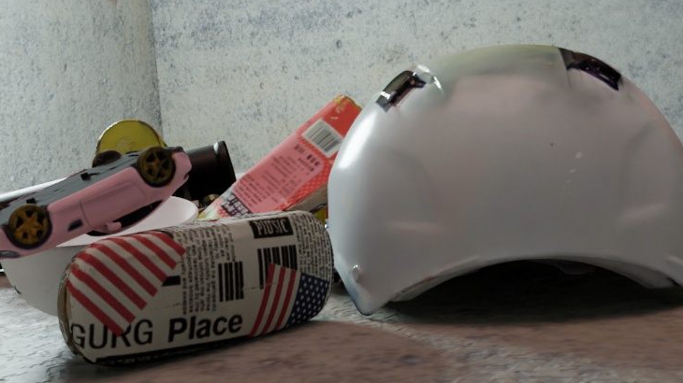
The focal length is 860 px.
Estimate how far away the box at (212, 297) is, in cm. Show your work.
Edges: (57, 311), (333, 262)
Physical span ≈ 14.3 cm
Span in the image = √((333 - 57)² + (311 - 262)²) = 280 px
Distance = focal length · physical span / span in the image = 860 · 14.3 / 280 = 43.9 cm
